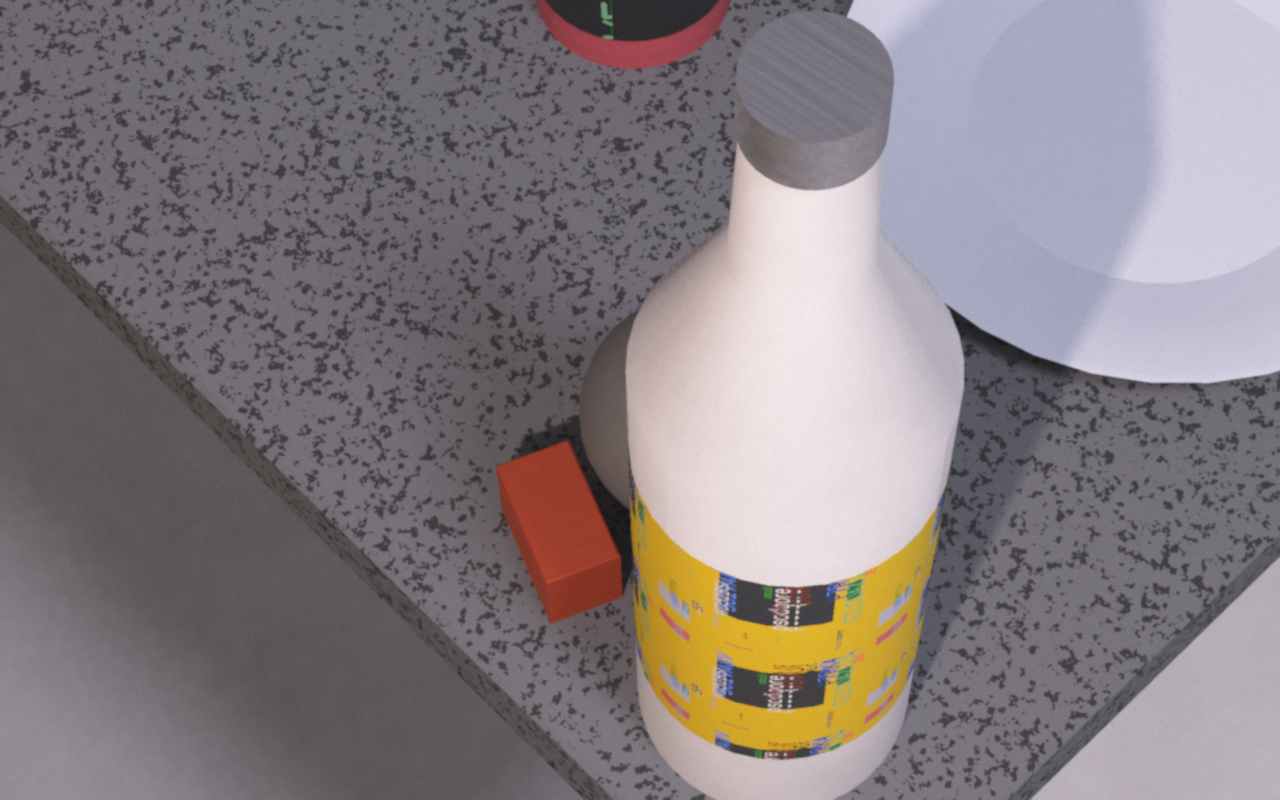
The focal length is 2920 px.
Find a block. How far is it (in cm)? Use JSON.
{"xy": [560, 531], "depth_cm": 81.2}
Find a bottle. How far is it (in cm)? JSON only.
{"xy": [789, 442], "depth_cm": 62.5}
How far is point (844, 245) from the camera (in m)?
0.584
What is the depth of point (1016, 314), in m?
0.856
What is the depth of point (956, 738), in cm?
81.2
